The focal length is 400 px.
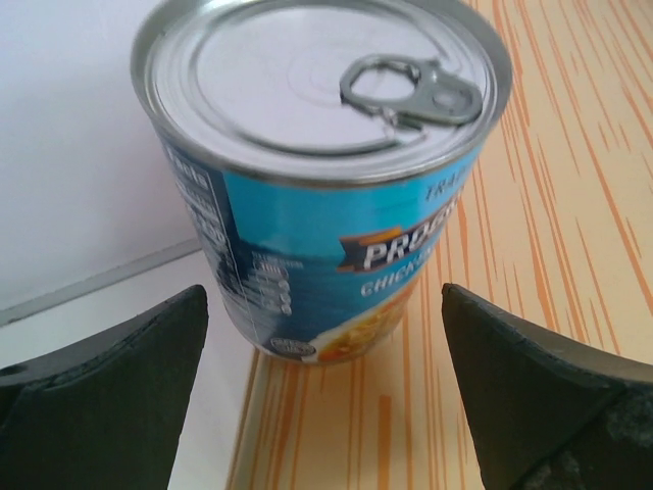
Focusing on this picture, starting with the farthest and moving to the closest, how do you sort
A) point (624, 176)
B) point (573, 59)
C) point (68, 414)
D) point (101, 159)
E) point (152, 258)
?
point (152, 258) → point (101, 159) → point (573, 59) → point (624, 176) → point (68, 414)

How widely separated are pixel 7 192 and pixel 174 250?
0.679 ft

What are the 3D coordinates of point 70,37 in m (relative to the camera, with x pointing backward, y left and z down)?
(-0.318, 0.209, -0.169)

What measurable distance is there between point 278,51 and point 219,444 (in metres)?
0.439

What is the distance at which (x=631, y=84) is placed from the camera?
0.242 m

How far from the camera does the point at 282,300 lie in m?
0.111

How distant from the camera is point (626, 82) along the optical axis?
9.60 inches

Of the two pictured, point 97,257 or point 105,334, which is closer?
point 105,334

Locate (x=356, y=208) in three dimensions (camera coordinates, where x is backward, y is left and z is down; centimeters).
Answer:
(-7.7, -0.5, -0.7)

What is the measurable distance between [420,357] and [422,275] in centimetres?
3.9

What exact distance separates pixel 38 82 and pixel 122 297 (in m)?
0.287

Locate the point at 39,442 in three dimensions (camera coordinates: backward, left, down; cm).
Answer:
(-6.3, 4.7, 3.2)

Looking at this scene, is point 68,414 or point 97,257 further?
point 97,257

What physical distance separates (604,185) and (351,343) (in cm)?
16.3

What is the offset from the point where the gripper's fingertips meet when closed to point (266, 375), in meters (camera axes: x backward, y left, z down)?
(-0.010, 0.023, 0.033)

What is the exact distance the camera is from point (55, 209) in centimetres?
44.0

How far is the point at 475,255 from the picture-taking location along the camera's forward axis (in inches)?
7.36

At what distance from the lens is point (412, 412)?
0.149 meters

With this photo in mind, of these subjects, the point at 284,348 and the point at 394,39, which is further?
the point at 284,348

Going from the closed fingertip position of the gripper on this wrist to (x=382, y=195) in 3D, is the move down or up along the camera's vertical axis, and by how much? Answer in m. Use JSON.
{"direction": "up", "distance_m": 0.028}

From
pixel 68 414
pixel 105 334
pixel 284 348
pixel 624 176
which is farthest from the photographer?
pixel 624 176

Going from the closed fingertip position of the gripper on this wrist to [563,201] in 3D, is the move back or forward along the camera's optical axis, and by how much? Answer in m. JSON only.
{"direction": "forward", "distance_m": 0.052}

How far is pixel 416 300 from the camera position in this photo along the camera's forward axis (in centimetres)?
17.6

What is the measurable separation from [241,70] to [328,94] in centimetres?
2.1

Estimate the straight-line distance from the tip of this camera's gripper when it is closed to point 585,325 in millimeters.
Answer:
112

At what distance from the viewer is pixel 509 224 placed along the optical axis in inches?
7.71

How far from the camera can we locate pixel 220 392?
458 mm
